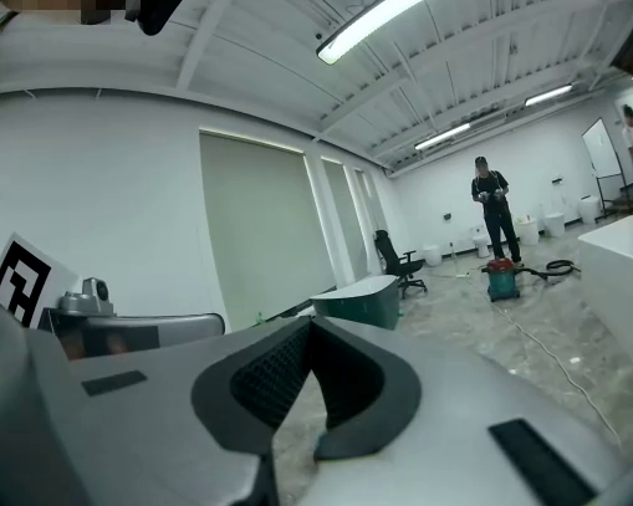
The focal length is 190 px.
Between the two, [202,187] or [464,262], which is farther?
[464,262]

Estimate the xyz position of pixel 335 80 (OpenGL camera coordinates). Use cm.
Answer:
(23.8, 199.7, -165.7)

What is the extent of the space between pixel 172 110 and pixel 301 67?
137.4 cm

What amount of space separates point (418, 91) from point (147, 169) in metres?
3.141

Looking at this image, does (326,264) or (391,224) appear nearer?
(326,264)

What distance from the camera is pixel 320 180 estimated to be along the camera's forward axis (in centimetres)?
258.4

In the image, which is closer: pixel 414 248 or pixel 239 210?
pixel 239 210

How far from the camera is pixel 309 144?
2.582m

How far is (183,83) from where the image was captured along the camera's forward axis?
101.5 cm

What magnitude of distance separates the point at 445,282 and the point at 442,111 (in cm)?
309.2

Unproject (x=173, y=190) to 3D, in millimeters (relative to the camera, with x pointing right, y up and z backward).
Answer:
(-1137, 470, -1213)

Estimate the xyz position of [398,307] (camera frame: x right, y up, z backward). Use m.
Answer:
(1.034, -0.705, -2.269)

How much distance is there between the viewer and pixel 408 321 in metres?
2.133

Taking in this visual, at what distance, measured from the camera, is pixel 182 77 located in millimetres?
949

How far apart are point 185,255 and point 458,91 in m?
4.235

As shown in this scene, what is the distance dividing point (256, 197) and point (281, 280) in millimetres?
962

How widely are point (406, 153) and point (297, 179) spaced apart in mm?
3426

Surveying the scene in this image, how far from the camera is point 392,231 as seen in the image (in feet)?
13.502

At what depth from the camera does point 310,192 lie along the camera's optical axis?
261.8cm

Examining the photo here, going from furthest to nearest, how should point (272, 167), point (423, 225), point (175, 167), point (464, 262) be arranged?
point (423, 225) > point (464, 262) > point (272, 167) > point (175, 167)

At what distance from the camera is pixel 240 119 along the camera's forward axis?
1.754 m

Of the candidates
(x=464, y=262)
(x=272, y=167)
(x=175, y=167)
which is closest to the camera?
(x=175, y=167)

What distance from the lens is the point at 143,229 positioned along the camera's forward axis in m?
1.035
